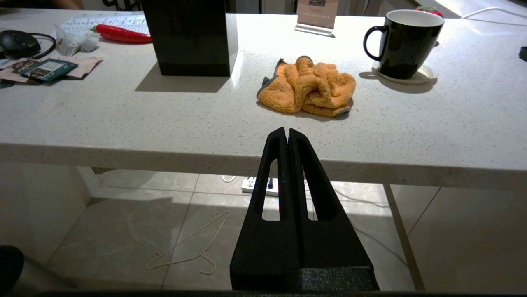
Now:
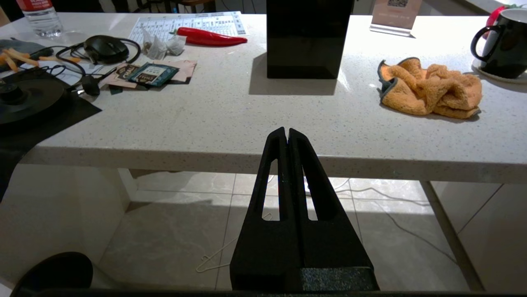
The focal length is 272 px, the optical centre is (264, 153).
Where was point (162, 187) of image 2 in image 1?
[125, 184]
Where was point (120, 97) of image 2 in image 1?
[7, 91]
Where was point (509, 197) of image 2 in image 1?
[445, 199]
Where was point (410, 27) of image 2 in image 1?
[331, 27]
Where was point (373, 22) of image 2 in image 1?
[298, 21]
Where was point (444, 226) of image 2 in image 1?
[399, 228]
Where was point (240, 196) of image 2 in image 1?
[200, 194]
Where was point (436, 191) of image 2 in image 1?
[393, 193]
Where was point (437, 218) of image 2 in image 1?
[394, 220]
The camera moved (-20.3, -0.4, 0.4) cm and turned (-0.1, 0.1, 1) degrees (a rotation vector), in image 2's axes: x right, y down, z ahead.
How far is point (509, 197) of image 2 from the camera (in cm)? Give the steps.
Match in image 1: (445, 199)
Lens distortion: small
Corrected for the turn = (445, 199) rotated by (0.1, -0.1, -1) degrees = (445, 195)
Disparity in x = 445 - 509 = -64 px
Pixels from centre = 445 - 264 = 181 px
Depth = (focal length * move right - pixels from centre * move ahead) / disparity = (272 * (-20.3) - 181 * 0.4) / (-64) = (-5521.6 - 72.4) / (-64) = -5594 / (-64) = 87.4 cm
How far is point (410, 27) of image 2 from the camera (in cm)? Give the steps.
Match in image 1: (331, 27)
Lens distortion: small
Corrected for the turn = (331, 27) rotated by (0.1, -0.1, -1) degrees = (328, 25)
Disparity in x = 328 - 410 = -82 px
Pixels from centre = 328 - 264 = 64 px
Depth = (focal length * move right - pixels from centre * move ahead) / disparity = (272 * (-20.3) - 64 * 0.4) / (-82) = (-5521.6 - 25.6) / (-82) = -5547.2 / (-82) = 67.6 cm
